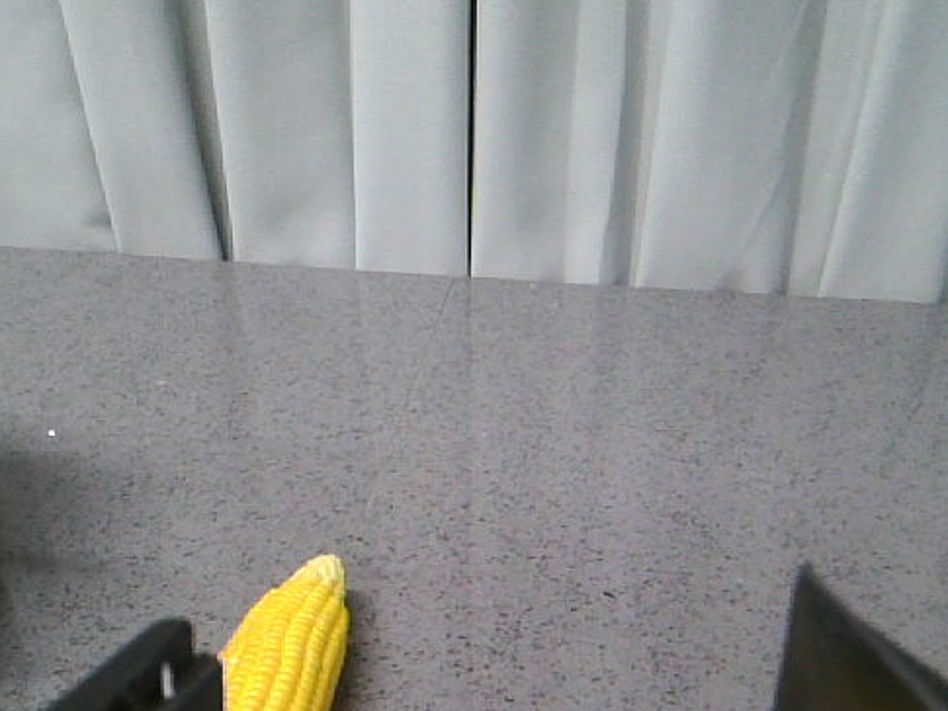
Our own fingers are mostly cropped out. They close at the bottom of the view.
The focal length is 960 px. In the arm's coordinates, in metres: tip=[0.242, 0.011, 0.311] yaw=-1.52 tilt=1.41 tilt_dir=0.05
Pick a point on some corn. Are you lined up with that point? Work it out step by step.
Corn: pixel (284, 653)
Spot straight below the gripper: below the picture
Error right in the picture ≈ -0.076 m
Error up in the picture ≈ 0.172 m
Picture right, in the arm's axes = (cos(yaw), sin(yaw)) = (cos(-1.52), sin(-1.52)) = (0.051, -0.999)
Picture up, in the arm's axes = (-sin(yaw), cos(yaw)) = (0.999, 0.051)
Move = error right × picture right + error up × picture up = -0.076 × (0.051, -0.999) + 0.172 × (0.999, 0.051) = (0.168, 0.085) m
Goal = tip + move = (0.242, 0.011) + (0.168, 0.085) = (0.410, 0.096) m
Distance to move = √(0.168² + 0.085²) = 0.188 m
Lined up (within 0.02 m)? 0.188 ≥ 0.02, so no
